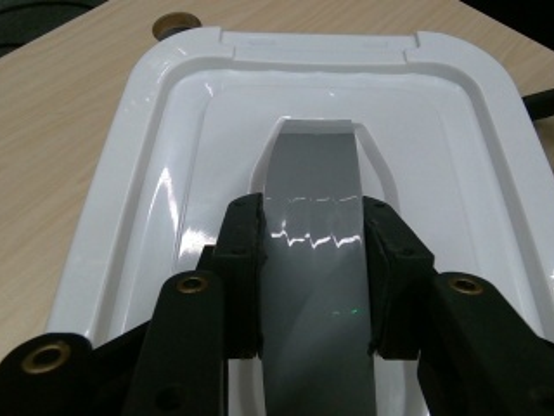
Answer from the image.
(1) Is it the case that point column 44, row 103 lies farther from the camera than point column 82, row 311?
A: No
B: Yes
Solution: B
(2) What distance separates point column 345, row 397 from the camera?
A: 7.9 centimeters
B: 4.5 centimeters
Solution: A
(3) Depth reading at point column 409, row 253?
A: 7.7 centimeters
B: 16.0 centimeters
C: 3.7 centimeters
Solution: A
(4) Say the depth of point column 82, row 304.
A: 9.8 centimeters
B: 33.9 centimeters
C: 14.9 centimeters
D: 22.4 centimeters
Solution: A
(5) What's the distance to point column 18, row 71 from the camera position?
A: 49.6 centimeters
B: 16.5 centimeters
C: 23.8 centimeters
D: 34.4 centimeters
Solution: D
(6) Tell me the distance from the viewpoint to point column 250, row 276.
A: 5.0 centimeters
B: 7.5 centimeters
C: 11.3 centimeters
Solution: B
